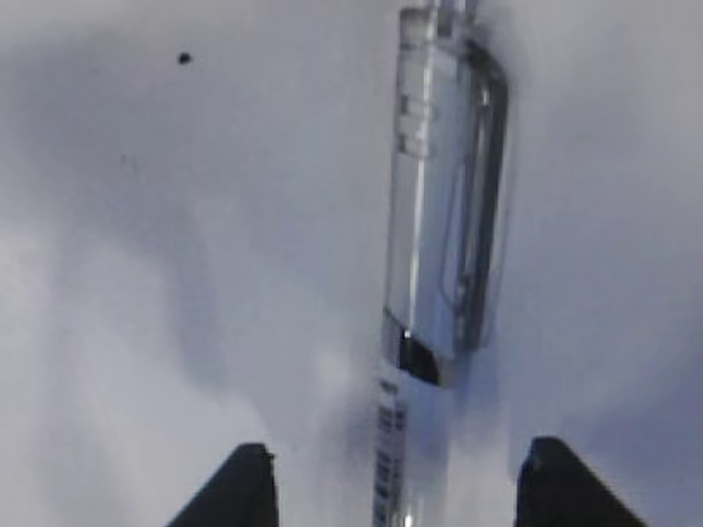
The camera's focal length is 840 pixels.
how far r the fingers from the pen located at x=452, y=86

0.054 m

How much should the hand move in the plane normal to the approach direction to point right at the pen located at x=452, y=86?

right 0.009 m, up 0.050 m

